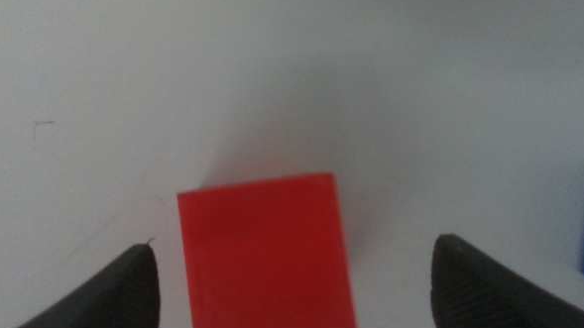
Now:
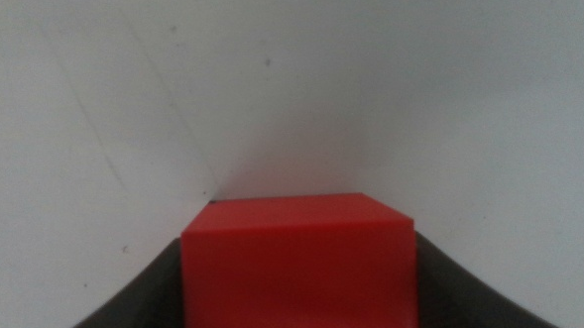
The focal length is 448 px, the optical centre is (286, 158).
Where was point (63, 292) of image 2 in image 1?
out of view
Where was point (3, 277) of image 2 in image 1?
out of view
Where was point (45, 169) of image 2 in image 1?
out of view
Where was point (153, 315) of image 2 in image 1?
on the gripper
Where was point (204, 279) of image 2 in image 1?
moved
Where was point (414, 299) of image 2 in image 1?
on the gripper
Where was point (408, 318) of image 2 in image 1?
on the gripper
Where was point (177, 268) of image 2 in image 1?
on the gripper
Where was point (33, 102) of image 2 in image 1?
out of view
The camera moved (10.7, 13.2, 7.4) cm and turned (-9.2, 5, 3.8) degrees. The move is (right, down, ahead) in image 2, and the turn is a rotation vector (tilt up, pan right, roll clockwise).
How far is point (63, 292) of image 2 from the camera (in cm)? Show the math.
Same point in image 1: out of view, so can't triangulate
Depth ≈ 14.1 cm
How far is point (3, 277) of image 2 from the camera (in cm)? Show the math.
Same point in image 1: out of view, so can't triangulate
Depth ≈ 13.8 cm
